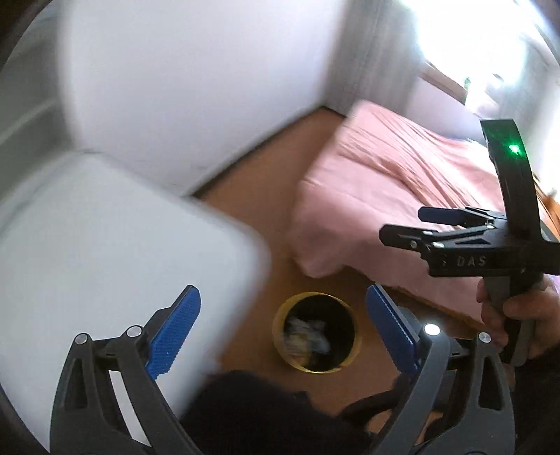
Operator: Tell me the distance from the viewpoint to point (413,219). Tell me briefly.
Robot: Relative to the camera, point (413,219) sits at a depth of 0.67 meters.
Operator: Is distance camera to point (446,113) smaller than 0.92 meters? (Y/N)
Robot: N
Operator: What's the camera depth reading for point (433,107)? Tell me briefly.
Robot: The range from the camera to point (433,107) is 1.79 meters.
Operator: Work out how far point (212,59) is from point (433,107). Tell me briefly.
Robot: The distance separating point (212,59) and point (433,107) is roughly 2.52 meters.
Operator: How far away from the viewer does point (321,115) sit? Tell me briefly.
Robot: Along the camera's viewing axis, point (321,115) is 2.36 meters out.
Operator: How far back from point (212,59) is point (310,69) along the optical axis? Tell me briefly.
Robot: From the camera, point (310,69) is more distant than point (212,59) by 0.88 meters.
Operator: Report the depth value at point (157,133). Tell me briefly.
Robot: The distance between the lens and point (157,133) is 0.64 meters.
